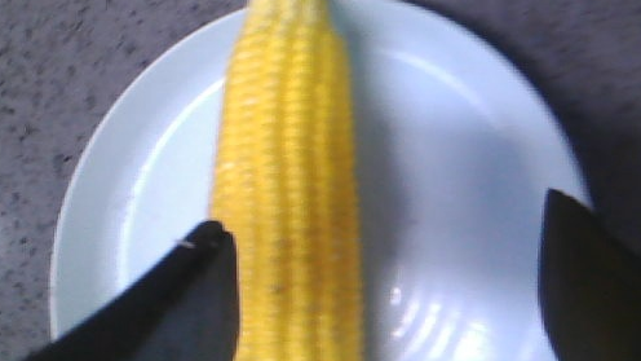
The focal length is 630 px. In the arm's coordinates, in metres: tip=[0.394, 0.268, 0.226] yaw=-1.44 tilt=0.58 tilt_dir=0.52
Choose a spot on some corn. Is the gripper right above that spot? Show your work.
Corn: at (284, 168)
Going straight down, the gripper lands at: (465, 233)
Gap right in the image: about -0.043 m
Gap up in the image: about 0.021 m
Image right, in the arm's axes = (cos(yaw), sin(yaw)) = (cos(-1.44), sin(-1.44)) = (0.130, -0.991)
Image up, in the arm's axes = (-sin(yaw), cos(yaw)) = (0.991, 0.130)
Move = gap right * image right + gap up * image up = -0.043 * (0.130, -0.991) + 0.021 * (0.991, 0.130) = (0.015, 0.045) m
Goal = tip + move = (0.394, 0.268) + (0.015, 0.045) = (0.409, 0.313) m
Length of the move = sqrt(0.015^2 + 0.045^2) = 0.047 m
Lined up (within 0.02 m)? 0.047 >= 0.02, so no
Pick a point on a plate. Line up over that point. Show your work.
Plate: at (463, 148)
Going straight down, the gripper lands at: (465, 233)
Gap right in the image: about 0.001 m
Gap up in the image: about 0.028 m
Image right, in the arm's axes = (cos(yaw), sin(yaw)) = (cos(-1.44), sin(-1.44)) = (0.130, -0.991)
Image up, in the arm's axes = (-sin(yaw), cos(yaw)) = (0.991, 0.130)
Move = gap right * image right + gap up * image up = 0.001 * (0.130, -0.991) + 0.028 * (0.991, 0.130) = (0.028, 0.003) m
Goal = tip + move = (0.394, 0.268) + (0.028, 0.003) = (0.422, 0.271) m
Length of the move = sqrt(0.028^2 + 0.003^2) = 0.028 m
Lined up before moving (within 0.02 m)? 0.028 >= 0.02, so no
